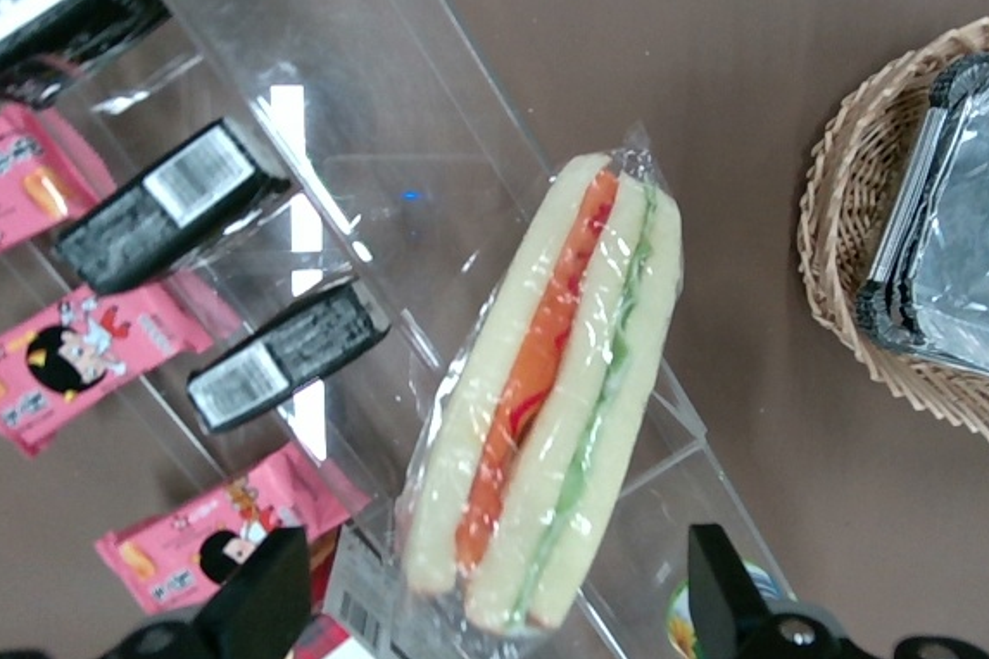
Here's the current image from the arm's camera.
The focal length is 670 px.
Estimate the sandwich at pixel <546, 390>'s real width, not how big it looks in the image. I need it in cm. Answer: 5.1 cm
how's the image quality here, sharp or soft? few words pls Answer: Slightly soft, with some glare
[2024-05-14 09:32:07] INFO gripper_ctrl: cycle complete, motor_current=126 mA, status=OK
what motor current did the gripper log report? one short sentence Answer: The log reported a motor current of 126 mA.
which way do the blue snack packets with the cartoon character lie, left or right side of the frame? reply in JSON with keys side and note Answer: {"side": "left", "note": "the cartoon packets are pink, not blue"}
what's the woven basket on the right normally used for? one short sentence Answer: It's normally used for holding or carrying items.
